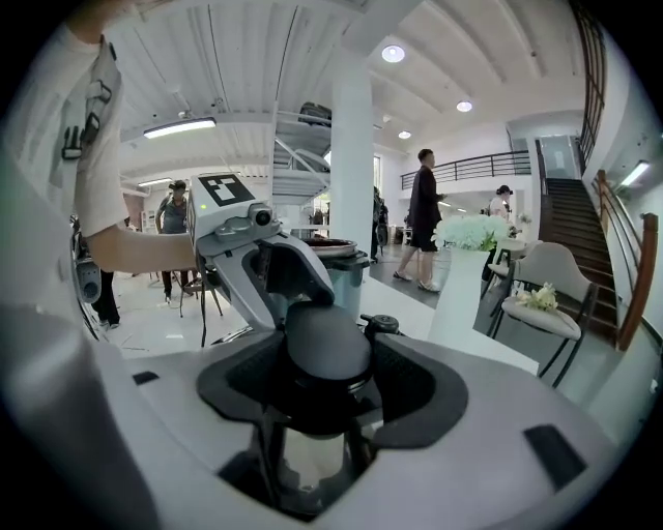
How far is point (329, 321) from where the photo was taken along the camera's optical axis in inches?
3.97

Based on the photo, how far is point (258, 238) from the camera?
0.546ft

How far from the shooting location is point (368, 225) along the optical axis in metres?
1.06

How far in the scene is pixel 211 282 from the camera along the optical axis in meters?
0.15

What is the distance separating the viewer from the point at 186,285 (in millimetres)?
1523

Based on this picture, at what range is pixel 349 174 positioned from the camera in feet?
3.11

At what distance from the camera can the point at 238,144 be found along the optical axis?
9.027 ft

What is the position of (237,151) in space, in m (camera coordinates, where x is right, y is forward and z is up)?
(-2.304, 3.102, 2.693)

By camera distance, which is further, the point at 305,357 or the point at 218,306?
the point at 218,306

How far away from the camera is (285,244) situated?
18.0 cm

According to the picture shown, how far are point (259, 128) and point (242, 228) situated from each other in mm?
3603

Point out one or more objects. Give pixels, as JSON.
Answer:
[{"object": "small black valve", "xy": [379, 326]}]

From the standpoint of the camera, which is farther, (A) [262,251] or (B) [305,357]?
(A) [262,251]

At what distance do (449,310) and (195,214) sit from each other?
16.75 inches

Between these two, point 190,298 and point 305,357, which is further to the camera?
point 190,298

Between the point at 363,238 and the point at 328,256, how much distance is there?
0.82 m

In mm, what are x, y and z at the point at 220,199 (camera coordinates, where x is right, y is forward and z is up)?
(-114, 137, 63)

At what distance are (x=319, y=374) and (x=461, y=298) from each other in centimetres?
31.8
